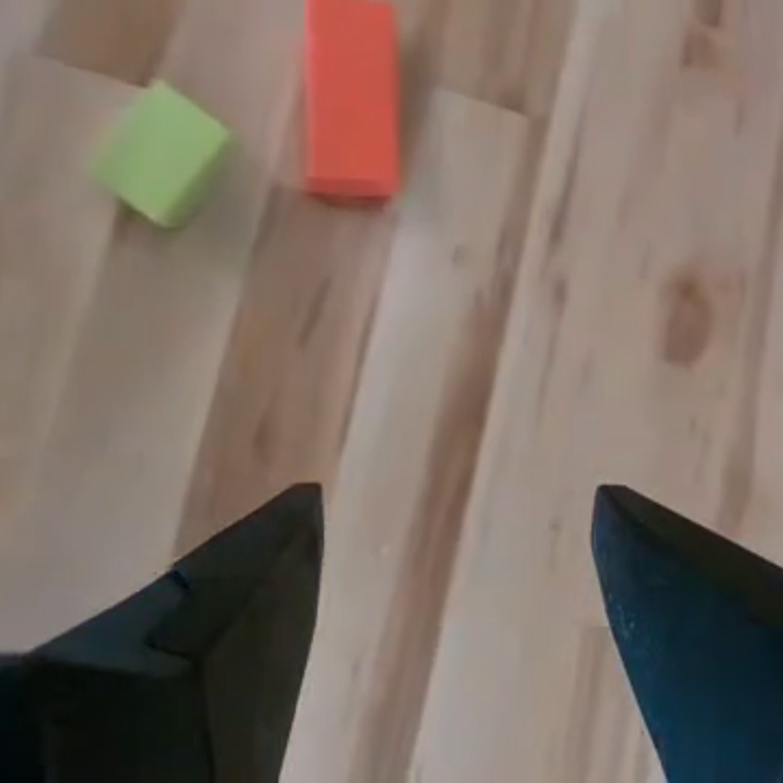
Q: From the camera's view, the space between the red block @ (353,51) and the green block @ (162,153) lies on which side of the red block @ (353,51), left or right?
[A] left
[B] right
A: [A]
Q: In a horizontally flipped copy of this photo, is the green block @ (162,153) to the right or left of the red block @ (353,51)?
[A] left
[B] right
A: [B]
